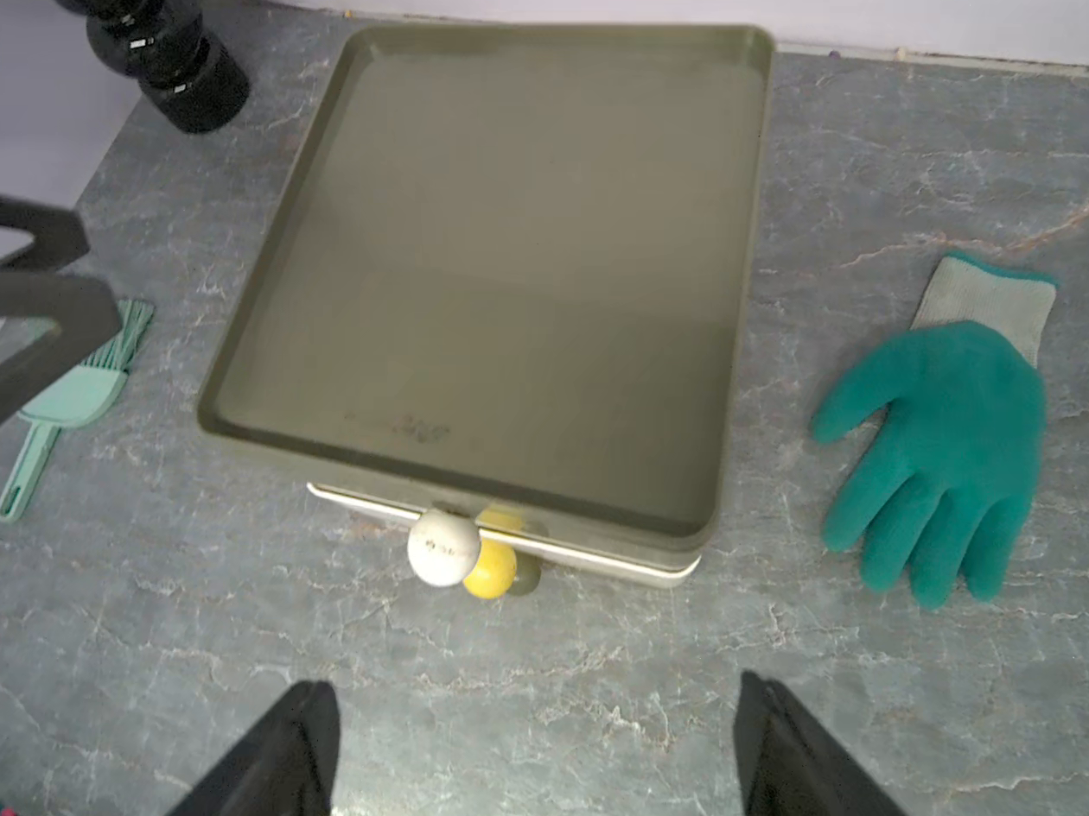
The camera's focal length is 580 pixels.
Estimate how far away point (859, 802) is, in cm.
7.0
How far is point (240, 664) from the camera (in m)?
0.409
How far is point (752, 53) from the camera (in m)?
0.219
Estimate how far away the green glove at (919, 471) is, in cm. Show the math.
Real span ≈ 22.0 cm
Edge pixels: (887, 589), (977, 262)
Span in pixels = sqrt((977 - 887)^2 + (589 - 262)^2) = 339 px
Depth = focal length * real span / span in pixels = 580 * 22.0 / 339 = 37.6 cm
